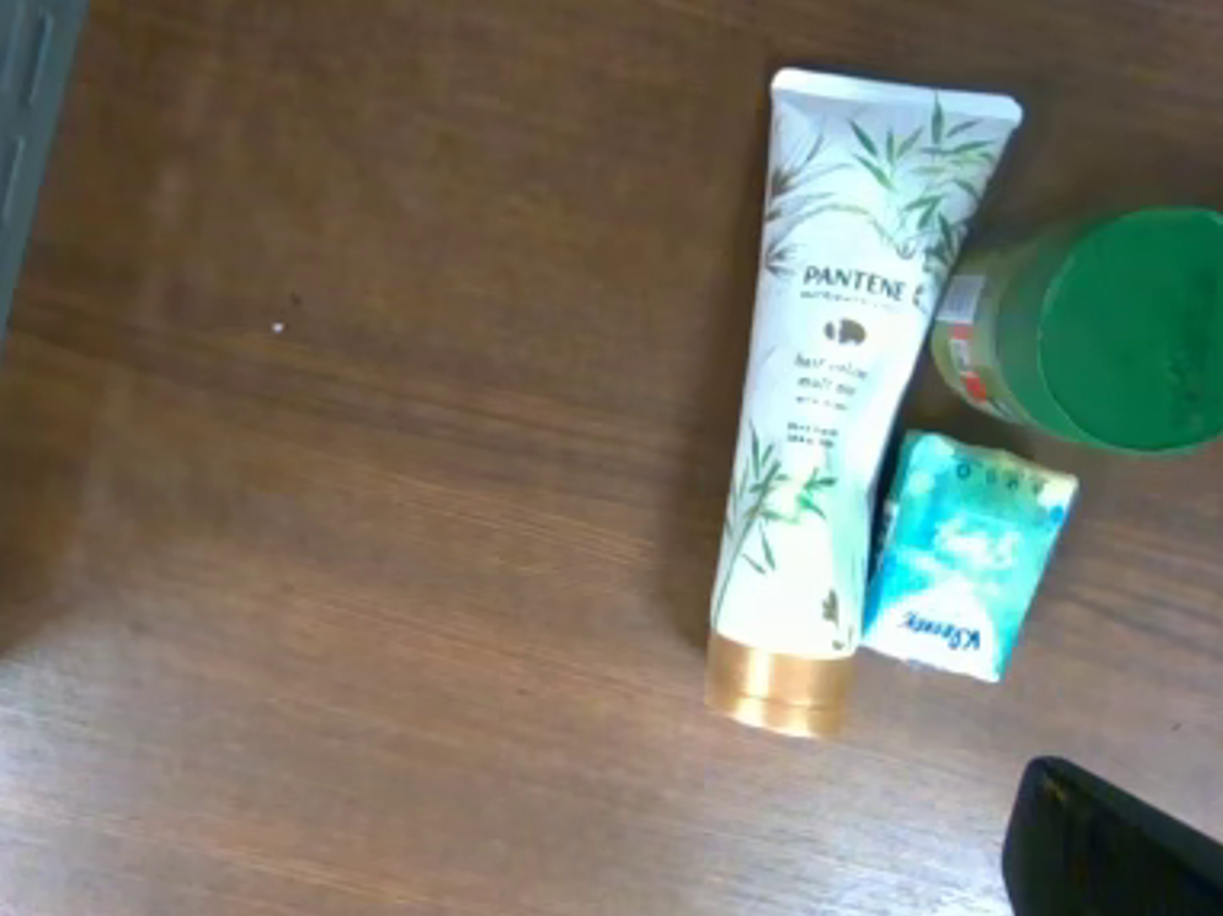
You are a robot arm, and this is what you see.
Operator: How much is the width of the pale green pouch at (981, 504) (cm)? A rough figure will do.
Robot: About 5 cm, judging by the image.
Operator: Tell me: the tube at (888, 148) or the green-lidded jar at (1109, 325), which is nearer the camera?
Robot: The green-lidded jar, I think.
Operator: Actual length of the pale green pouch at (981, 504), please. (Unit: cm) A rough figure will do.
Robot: 7 cm, roughly.
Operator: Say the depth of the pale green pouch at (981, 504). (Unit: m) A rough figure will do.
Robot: Maybe 0.34 m.
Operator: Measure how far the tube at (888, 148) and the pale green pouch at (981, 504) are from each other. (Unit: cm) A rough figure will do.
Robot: Somewhere around 12 cm.
